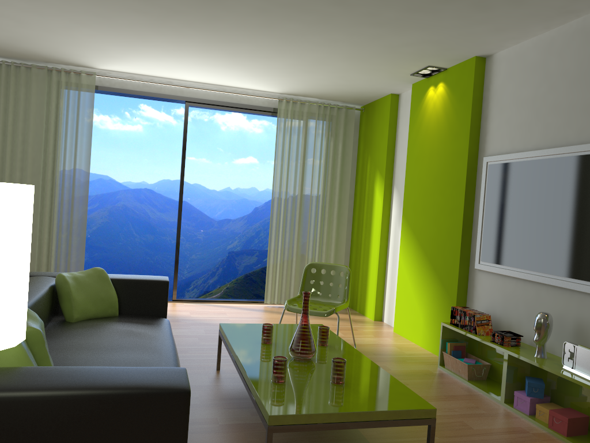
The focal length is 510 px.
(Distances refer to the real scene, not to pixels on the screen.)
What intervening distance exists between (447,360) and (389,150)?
8.61 feet

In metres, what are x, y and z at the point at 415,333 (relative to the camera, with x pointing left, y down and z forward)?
(-1.18, 1.10, 5.01)

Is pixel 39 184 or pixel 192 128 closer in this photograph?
pixel 39 184

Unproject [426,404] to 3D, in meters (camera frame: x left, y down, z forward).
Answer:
(-0.63, 0.87, 2.44)

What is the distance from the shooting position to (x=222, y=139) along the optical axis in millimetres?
12393

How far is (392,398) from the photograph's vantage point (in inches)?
97.9

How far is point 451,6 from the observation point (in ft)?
11.1

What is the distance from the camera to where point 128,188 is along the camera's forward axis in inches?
466

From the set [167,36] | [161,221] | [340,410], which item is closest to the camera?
[340,410]

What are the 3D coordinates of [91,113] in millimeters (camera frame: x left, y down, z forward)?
(2283, -1204, 5726)

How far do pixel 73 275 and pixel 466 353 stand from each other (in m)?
3.12

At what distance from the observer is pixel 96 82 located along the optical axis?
5860 mm

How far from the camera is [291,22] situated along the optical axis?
3.87m

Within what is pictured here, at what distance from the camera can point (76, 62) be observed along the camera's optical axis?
5.48 metres

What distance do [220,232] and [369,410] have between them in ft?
34.1

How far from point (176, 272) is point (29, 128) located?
2.28 metres

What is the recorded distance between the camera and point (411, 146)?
5327mm

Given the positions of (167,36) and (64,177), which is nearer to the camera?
(167,36)

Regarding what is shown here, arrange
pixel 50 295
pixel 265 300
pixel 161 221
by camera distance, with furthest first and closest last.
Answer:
pixel 161 221 → pixel 265 300 → pixel 50 295

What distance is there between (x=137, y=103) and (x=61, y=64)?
6.33 metres

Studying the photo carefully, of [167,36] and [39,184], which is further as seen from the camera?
[39,184]

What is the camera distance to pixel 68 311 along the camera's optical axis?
11.1ft

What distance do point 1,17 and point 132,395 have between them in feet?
12.9
